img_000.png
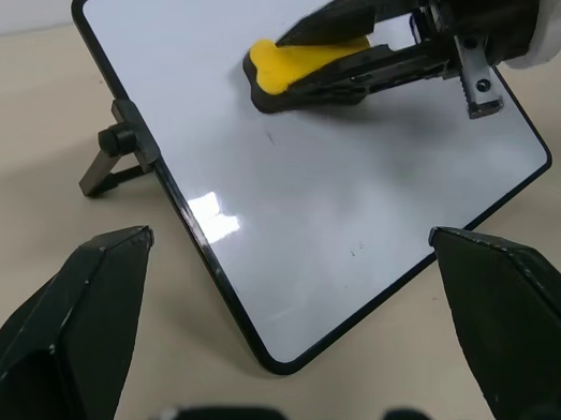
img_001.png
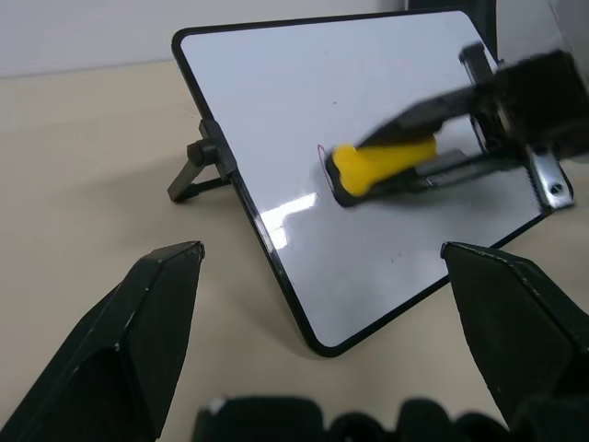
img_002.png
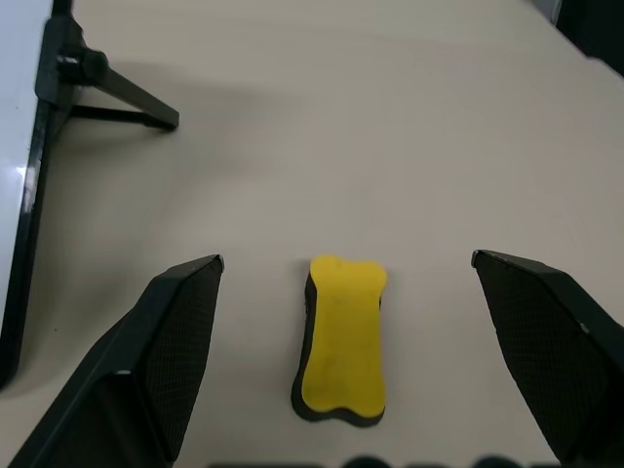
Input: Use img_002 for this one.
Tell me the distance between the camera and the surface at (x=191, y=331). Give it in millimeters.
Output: Depth: 79 mm.
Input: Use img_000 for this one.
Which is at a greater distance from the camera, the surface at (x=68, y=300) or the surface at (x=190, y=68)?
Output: Looks like the surface at (x=190, y=68).
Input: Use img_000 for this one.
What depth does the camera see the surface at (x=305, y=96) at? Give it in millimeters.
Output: It's 208 mm away.
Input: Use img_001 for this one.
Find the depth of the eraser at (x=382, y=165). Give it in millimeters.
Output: Around 204 mm.
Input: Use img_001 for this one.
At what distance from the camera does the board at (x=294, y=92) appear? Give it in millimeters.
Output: Roughly 225 mm from the viewpoint.
